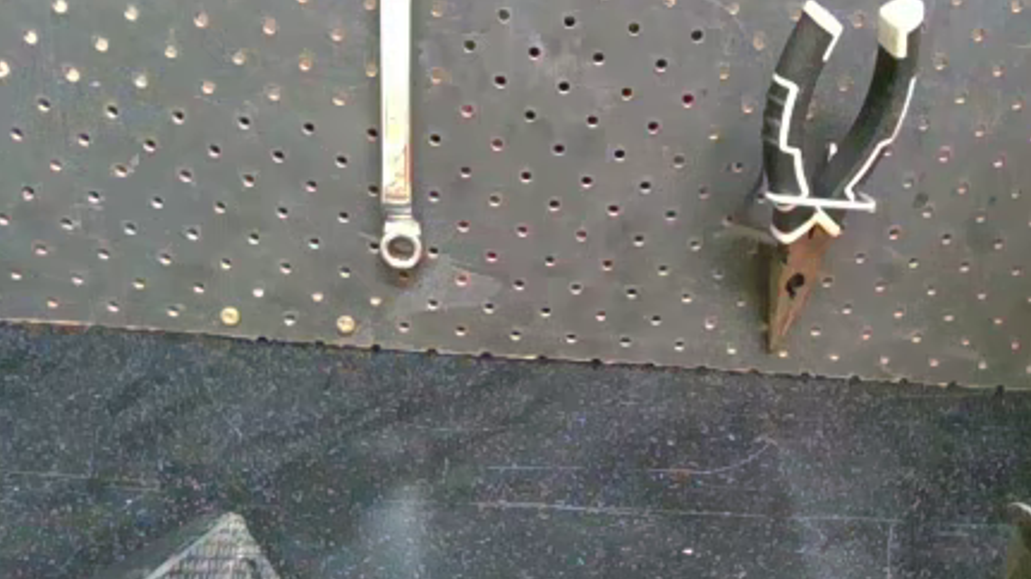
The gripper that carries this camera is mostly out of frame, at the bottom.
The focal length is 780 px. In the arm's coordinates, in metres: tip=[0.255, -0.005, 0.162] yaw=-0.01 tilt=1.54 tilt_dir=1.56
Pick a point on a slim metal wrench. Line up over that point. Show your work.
Slim metal wrench: pixel (393, 41)
Spot straight below the gripper: below the picture
Gap right in the picture ~ -0.100 m
Gap up in the picture ~ 0.235 m
Picture right, in the arm's axes = (cos(yaw), sin(yaw)) = (cos(-0.01), sin(-0.01)) = (1.000, -0.010)
Picture up, in the arm's axes = (-sin(yaw), cos(yaw)) = (0.010, 1.000)
Move = gap right * picture right + gap up * picture up = -0.100 * (1.000, -0.010) + 0.235 * (0.010, 1.000) = (-0.098, 0.236) m
New position = tip + move = (0.255, -0.005) + (-0.098, 0.236) = (0.157, 0.231) m
Length of the move = sqrt((-0.098)**2 + 0.236**2) = 0.256 m
Lined up to begin with (within 0.02 m)? 0.256 >= 0.02, so no
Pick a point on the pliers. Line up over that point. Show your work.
Pliers: pixel (802, 187)
Spot straight below the gripper: below the picture
Gap right in the picture ~ 0.068 m
Gap up in the picture ~ 0.224 m
Picture right, in the arm's axes = (cos(yaw), sin(yaw)) = (cos(-0.01), sin(-0.01)) = (1.000, -0.010)
Picture up, in the arm's axes = (-sin(yaw), cos(yaw)) = (0.010, 1.000)
Move = gap right * picture right + gap up * picture up = 0.068 * (1.000, -0.010) + 0.224 * (0.010, 1.000) = (0.070, 0.223) m
New position = tip + move = (0.255, -0.005) + (0.070, 0.223) = (0.325, 0.218) m
Length of the move = sqrt(0.070**2 + 0.223**2) = 0.234 m
Lined up to begin with (within 0.02 m)? 0.234 >= 0.02, so no
